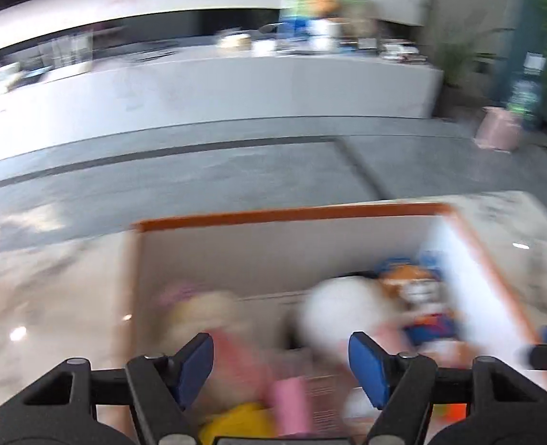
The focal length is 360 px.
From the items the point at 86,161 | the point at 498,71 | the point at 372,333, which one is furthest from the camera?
the point at 498,71

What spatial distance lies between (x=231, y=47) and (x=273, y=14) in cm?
31.0

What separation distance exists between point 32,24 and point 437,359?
6.341 ft

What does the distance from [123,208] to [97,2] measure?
1.04 metres

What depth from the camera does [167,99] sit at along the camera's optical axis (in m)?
1.45

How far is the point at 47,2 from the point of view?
3.832ft

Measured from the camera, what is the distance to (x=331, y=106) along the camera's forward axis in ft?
5.49

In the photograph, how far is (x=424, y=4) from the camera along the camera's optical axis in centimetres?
159.5

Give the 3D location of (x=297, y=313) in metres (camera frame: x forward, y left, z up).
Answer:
(0.349, -0.024, -0.091)

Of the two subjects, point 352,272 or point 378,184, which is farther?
point 378,184

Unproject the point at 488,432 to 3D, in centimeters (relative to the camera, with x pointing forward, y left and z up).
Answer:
(5.2, -4.3, -4.0)

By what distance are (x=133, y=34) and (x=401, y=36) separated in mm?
1416

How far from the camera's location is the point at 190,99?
1.48m

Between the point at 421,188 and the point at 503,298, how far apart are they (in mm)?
1142

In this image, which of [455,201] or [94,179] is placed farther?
[94,179]

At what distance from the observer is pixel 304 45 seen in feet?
5.20

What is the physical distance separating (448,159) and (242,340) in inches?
61.41

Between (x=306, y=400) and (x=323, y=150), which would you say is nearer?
(x=306, y=400)

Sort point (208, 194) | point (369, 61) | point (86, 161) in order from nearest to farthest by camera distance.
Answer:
point (208, 194), point (86, 161), point (369, 61)

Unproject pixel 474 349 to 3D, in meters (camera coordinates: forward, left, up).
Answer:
(0.278, -0.187, -0.114)

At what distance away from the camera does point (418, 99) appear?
174.2 cm

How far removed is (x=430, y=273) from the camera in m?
0.33

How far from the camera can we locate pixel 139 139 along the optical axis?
145.4 cm
